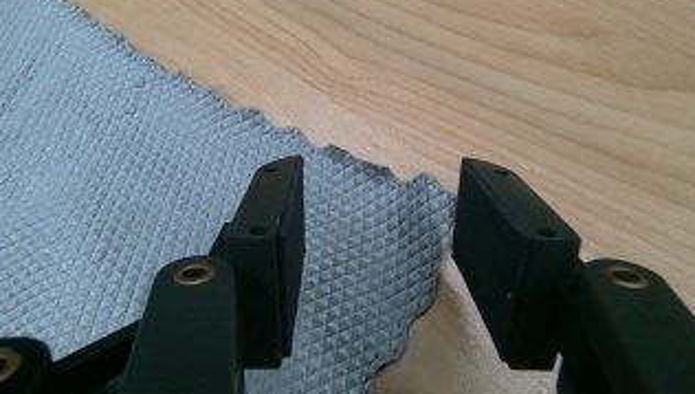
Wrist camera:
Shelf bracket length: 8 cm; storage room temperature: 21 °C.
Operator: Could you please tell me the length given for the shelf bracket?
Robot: The shelf bracket's length is given as 8 cm.
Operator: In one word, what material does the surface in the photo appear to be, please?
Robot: Wood
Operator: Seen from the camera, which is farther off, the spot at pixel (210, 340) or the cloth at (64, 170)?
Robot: The cloth at (64, 170).
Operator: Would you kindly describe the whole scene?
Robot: A blue-grey textured cloth with a wavy edge lies on a light surface with a wood grain. The two black jaws of a gripper reach in from the bottom of the view, near a corner of the cloth.
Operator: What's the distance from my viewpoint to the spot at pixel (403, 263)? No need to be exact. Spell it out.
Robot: Ten centimetres.
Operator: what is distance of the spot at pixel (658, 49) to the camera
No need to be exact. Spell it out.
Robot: Sixteen centimetres.
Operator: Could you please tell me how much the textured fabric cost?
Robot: Sorry, the photo can't show that.
